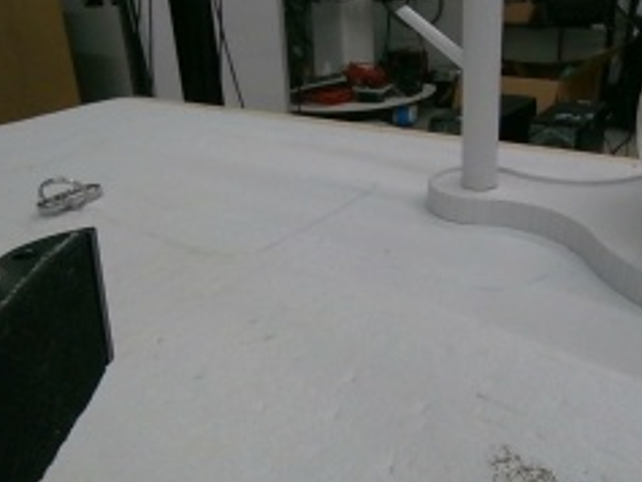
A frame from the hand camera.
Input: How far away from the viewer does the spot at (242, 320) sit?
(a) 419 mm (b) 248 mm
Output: b
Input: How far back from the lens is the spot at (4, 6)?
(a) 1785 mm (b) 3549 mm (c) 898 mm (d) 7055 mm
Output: a
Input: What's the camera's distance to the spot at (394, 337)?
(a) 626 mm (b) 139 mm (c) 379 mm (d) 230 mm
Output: d
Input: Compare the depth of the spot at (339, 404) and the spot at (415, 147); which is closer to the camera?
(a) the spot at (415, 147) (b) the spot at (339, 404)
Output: b
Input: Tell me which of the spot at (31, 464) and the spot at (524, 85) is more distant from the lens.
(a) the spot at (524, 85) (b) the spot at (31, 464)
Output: a
